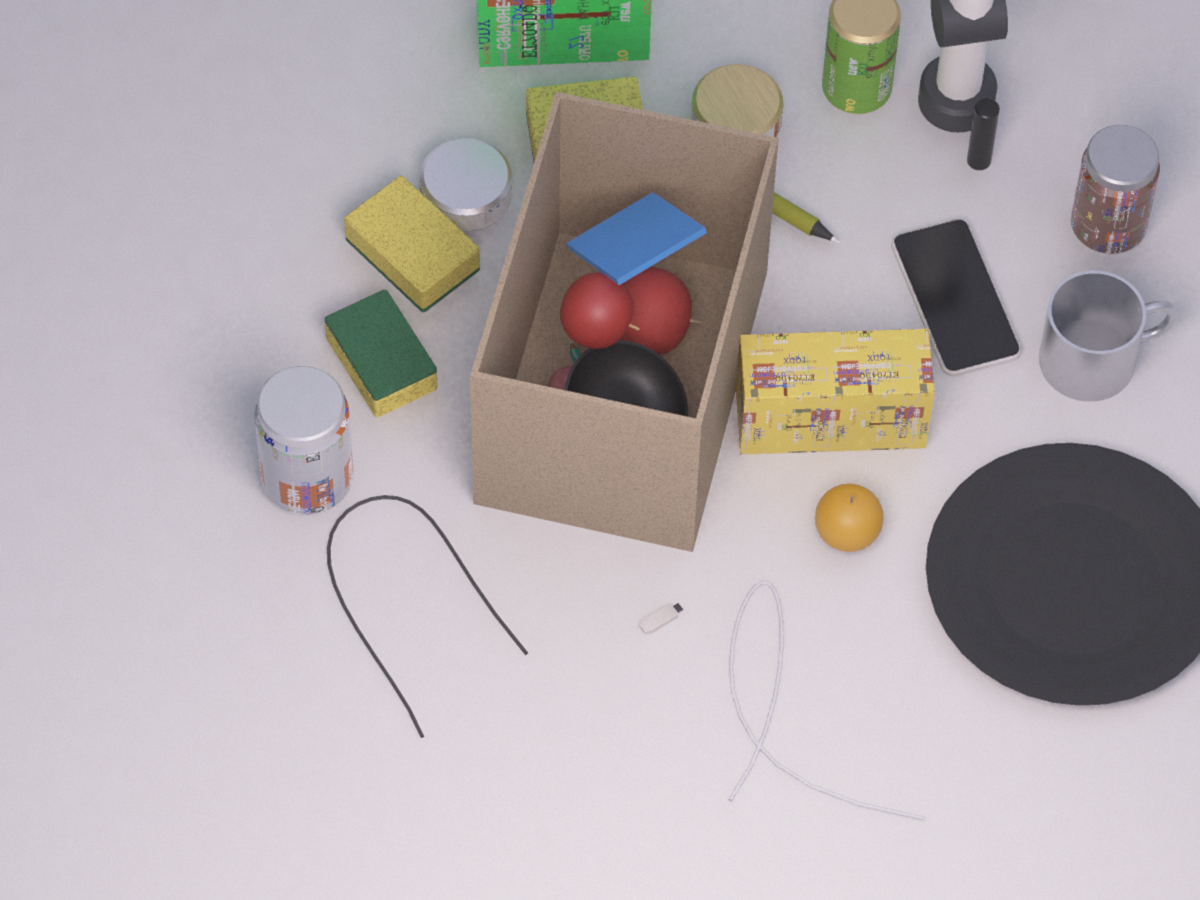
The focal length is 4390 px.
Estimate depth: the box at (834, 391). 3.84 m.
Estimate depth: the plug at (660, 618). 3.83 m.
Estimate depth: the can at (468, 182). 4.02 m.
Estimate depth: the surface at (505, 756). 3.77 m.
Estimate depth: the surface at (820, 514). 3.84 m.
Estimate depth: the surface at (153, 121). 4.09 m.
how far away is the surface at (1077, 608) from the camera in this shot 3.84 m.
